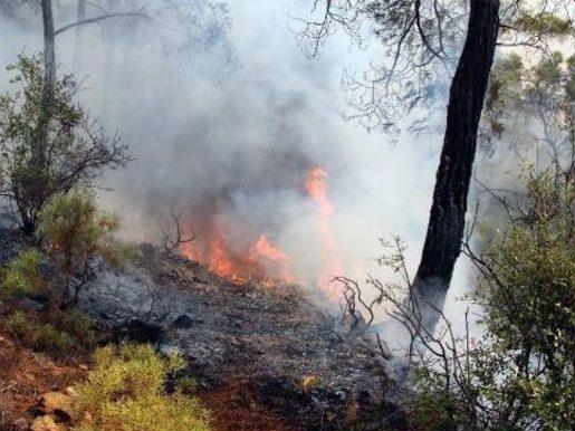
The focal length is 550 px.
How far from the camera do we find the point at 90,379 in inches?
141

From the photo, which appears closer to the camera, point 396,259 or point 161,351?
point 396,259

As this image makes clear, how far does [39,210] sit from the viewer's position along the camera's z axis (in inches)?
291

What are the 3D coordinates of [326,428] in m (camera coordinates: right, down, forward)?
(0.30, 1.66, 4.25)

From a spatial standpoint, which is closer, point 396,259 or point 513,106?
point 396,259

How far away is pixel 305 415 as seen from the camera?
441 cm

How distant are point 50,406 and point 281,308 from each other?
4.72 meters

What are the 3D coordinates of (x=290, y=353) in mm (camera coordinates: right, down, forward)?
(33, 1430, 5649)

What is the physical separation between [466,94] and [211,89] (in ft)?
43.5

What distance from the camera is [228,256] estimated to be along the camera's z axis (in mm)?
12465

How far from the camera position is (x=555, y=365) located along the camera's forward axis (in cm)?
311

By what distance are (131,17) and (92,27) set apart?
10.1m

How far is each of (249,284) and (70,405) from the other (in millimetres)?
5898

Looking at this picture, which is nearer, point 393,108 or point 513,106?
point 393,108

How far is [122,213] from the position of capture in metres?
13.3

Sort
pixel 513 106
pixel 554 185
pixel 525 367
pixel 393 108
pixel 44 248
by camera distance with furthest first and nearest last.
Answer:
pixel 513 106 > pixel 393 108 > pixel 44 248 > pixel 554 185 > pixel 525 367

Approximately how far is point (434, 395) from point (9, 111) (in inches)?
274

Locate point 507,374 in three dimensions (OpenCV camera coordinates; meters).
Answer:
(1.34, 0.97, 3.38)

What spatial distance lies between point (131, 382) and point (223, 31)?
15006mm

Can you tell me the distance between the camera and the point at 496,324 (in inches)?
139

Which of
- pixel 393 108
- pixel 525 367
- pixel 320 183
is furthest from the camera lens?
pixel 320 183

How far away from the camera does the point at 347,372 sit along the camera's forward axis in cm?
516

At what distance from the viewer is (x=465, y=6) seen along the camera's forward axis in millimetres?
11232
